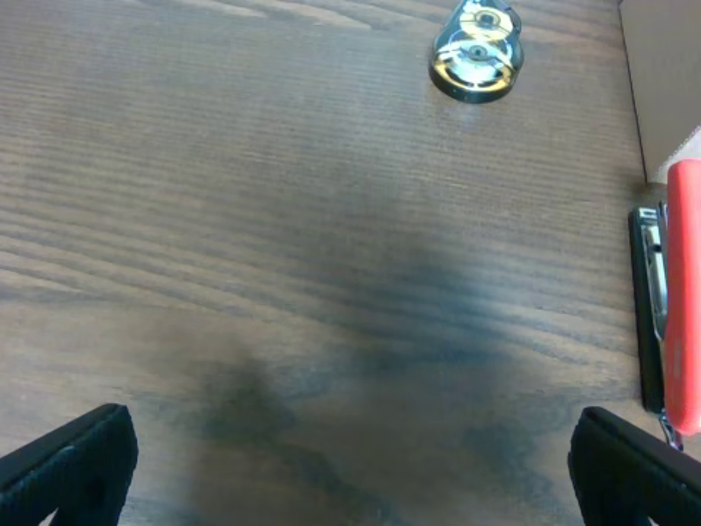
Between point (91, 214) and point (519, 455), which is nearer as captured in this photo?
point (519, 455)

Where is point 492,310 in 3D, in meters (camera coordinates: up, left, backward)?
(-0.019, -0.057, -0.191)

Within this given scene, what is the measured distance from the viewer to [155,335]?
0.18m

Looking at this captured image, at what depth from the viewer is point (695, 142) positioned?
19.4 centimetres

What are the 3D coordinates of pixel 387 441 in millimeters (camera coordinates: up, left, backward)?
(-63, -13, -168)

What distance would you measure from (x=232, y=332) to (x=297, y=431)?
46 millimetres

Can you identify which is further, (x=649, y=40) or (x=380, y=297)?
(x=649, y=40)

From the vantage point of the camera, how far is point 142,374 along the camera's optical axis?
177 millimetres

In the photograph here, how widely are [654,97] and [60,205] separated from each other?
282 mm

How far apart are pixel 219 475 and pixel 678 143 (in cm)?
22.7

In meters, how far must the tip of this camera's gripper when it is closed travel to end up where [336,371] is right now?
0.08

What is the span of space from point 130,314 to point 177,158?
0.259 feet

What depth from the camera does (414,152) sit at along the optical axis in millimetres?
228

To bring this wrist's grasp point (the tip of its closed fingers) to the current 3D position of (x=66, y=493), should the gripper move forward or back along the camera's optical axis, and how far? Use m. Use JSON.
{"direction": "back", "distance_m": 0.020}

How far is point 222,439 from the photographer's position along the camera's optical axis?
0.548ft

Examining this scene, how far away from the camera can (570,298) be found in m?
0.19

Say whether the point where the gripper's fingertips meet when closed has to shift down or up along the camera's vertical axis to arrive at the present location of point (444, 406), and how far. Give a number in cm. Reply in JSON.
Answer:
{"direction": "down", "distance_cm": 1.9}

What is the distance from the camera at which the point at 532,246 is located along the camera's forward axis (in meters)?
0.20

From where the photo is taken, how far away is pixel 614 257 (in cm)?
20.3

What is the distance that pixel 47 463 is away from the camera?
0.07 m

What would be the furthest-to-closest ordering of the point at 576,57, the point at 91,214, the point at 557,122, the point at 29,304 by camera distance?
1. the point at 576,57
2. the point at 557,122
3. the point at 91,214
4. the point at 29,304

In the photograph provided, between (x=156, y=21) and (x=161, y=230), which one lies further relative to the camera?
(x=156, y=21)

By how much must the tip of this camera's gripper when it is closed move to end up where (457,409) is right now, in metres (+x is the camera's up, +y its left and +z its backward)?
(-0.020, -0.040, -0.078)

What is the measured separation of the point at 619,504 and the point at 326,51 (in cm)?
24.5

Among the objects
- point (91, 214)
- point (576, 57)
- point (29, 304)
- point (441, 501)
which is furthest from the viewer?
point (576, 57)

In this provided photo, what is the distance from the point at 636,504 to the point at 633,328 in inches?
5.17

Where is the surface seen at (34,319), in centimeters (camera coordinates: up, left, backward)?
(-2.2, 12.5, -18.6)
